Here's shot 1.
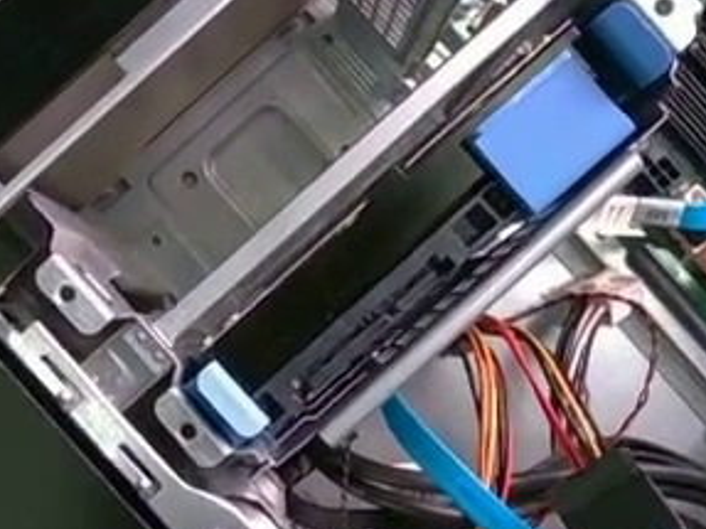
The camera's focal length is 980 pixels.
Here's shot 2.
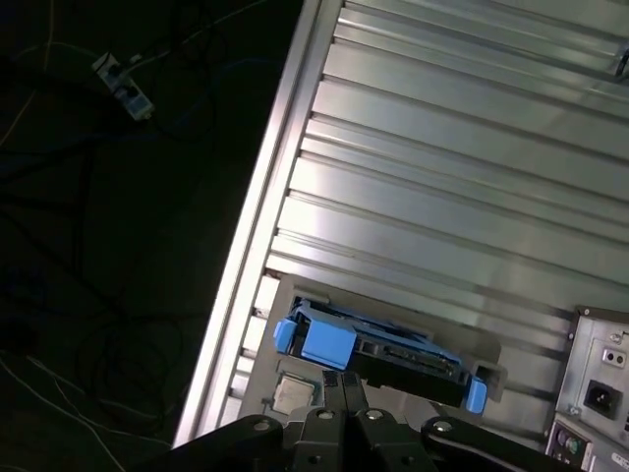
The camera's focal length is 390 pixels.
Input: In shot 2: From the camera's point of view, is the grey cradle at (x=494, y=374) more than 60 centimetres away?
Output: No.
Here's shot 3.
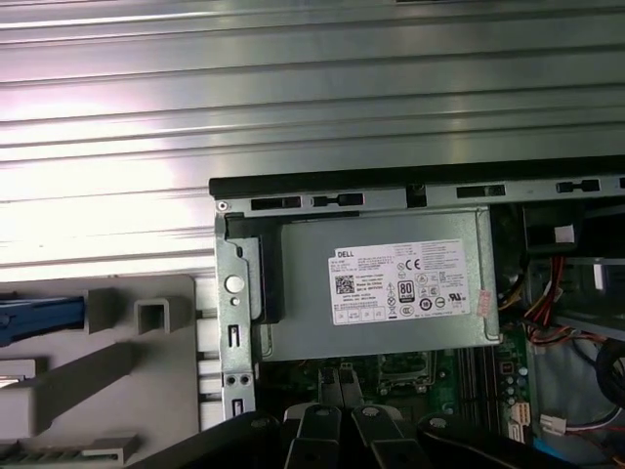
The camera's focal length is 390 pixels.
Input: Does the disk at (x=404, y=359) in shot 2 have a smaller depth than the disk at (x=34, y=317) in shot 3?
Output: Yes.
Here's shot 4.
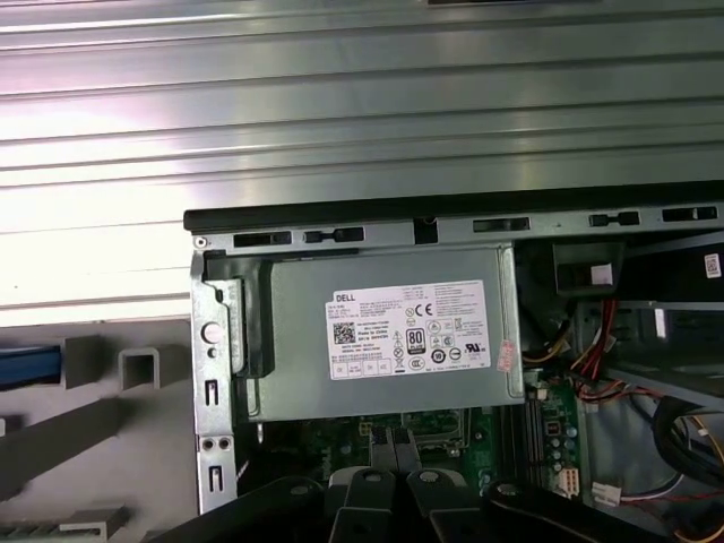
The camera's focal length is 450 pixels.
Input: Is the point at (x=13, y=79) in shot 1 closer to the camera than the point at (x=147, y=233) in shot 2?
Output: Yes.
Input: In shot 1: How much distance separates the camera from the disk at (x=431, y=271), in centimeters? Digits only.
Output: 19.8
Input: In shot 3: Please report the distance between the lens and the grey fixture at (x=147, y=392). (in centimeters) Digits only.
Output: 36.0
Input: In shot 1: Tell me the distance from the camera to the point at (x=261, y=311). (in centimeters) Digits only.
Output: 19.4
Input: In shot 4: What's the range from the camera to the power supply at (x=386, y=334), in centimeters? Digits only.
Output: 21.6
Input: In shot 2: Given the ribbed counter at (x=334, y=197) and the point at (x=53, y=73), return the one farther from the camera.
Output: point at (x=53, y=73)
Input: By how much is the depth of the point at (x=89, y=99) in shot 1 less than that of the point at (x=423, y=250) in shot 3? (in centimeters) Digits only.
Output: 3.6
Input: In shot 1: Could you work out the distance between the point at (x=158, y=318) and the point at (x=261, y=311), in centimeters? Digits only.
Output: 2.1
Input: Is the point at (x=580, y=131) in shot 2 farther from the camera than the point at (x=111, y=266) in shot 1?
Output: Yes.
